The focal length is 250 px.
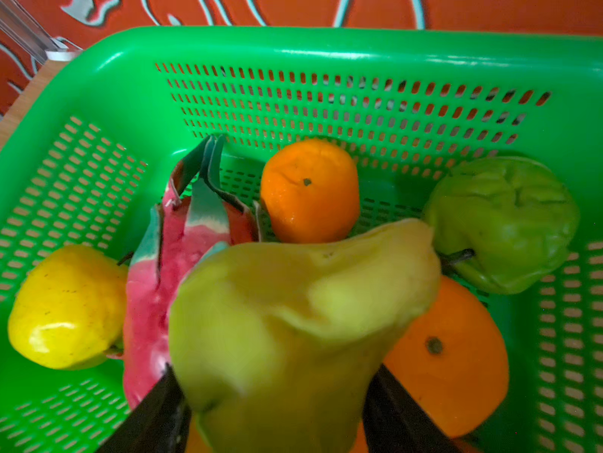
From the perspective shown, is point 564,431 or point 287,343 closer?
point 287,343

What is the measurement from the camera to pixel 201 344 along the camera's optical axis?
2.68 inches

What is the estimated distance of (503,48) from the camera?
127 mm

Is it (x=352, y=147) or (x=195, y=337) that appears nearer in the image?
(x=195, y=337)

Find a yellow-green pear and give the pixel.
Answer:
(295, 313)

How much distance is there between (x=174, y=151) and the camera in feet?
0.81

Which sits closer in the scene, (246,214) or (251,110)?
(246,214)

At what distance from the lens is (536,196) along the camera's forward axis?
13.2cm

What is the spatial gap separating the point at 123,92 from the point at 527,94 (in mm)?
271

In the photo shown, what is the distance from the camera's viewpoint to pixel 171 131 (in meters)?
0.23

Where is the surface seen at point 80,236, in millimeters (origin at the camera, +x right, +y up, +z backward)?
(-189, -8, -197)

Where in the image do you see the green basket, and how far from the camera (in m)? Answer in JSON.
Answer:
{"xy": [314, 42], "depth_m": 0.145}

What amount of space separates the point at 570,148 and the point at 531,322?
3.49 inches

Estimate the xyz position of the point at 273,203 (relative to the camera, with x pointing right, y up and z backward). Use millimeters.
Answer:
(-19, 14, -165)

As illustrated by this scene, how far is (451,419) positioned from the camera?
0.402 ft

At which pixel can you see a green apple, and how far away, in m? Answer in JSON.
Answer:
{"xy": [502, 224], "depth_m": 0.131}

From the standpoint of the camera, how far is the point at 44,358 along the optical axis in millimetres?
141

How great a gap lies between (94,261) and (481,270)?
23.4 cm

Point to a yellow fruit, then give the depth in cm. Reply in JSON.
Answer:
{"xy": [65, 310], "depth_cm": 14.2}

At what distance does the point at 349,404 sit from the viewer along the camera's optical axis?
0.08 metres

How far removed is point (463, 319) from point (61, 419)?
0.24 metres

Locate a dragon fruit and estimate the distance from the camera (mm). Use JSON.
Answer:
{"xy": [165, 275], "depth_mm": 123}
